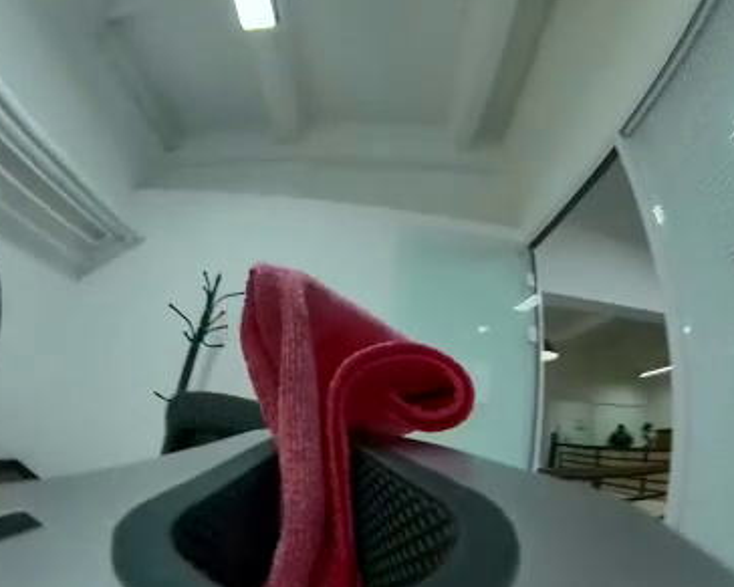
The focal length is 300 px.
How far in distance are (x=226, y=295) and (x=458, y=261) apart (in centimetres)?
145.0

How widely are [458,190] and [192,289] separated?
2037mm

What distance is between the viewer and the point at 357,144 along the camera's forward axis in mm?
2408

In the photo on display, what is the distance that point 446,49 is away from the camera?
1837 millimetres

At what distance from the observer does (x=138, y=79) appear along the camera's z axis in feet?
5.893

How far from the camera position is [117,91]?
1.695 metres

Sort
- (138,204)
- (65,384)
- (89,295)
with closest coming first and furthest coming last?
(65,384) < (89,295) < (138,204)

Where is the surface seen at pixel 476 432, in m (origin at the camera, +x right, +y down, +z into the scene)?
(0.583, 0.721, 1.497)

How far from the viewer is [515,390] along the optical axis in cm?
158.2

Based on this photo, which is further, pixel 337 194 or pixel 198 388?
pixel 337 194

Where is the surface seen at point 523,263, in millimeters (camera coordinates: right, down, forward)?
(1010, -188, 1883)

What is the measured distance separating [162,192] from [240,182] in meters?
0.697

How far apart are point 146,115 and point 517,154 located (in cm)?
318.4

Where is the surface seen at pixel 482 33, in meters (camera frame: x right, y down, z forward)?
(0.796, -1.642, 1.549)

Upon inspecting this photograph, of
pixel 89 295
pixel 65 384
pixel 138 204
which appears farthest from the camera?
pixel 138 204

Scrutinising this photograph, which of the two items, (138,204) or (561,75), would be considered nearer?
(561,75)

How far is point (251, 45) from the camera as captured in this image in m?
1.621

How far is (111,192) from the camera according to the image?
1900mm

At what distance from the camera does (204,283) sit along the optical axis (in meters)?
1.787

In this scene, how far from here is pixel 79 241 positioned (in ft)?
5.915

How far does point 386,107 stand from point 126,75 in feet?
7.350

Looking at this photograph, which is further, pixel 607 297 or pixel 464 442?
pixel 607 297

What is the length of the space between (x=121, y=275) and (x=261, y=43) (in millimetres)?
1933
